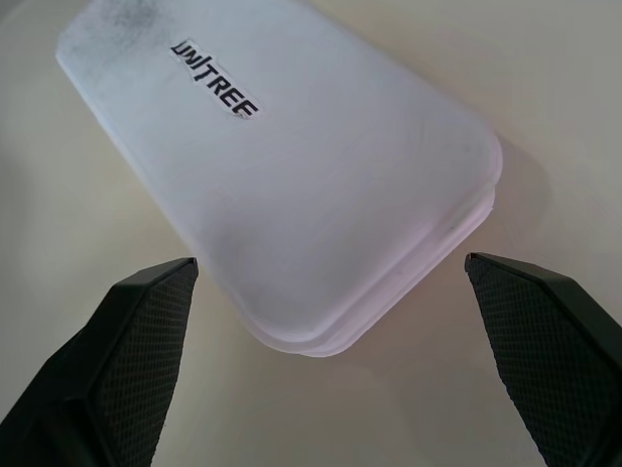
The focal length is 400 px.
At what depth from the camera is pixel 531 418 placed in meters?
0.075

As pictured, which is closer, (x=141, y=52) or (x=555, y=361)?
(x=555, y=361)

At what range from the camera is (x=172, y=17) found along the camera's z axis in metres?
0.158

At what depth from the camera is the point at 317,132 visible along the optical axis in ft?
0.383

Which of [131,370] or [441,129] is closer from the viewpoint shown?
[131,370]

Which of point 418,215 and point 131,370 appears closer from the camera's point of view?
point 131,370

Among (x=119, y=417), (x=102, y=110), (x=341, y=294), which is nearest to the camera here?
(x=119, y=417)

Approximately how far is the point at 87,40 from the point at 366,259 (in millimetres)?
159

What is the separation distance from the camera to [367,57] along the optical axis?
12.4cm

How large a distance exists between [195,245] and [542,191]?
10.4 centimetres

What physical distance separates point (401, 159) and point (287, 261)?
0.040 meters

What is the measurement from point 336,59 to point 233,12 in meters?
0.052

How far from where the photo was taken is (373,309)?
0.103 metres

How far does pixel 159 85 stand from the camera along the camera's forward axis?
0.474 feet

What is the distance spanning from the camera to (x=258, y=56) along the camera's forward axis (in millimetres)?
137

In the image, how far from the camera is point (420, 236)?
0.097 metres

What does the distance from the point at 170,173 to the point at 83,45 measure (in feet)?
0.302

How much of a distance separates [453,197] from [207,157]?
74 millimetres

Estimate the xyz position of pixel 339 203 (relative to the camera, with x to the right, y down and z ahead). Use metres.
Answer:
(0.007, -0.008, 0.105)

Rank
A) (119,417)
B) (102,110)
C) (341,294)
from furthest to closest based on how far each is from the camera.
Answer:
(102,110) > (341,294) > (119,417)

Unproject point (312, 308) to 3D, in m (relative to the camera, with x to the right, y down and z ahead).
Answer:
(0.000, 0.018, 0.096)

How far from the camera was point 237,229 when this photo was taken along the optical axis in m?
0.111

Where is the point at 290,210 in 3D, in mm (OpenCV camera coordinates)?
(-5, -6, 108)
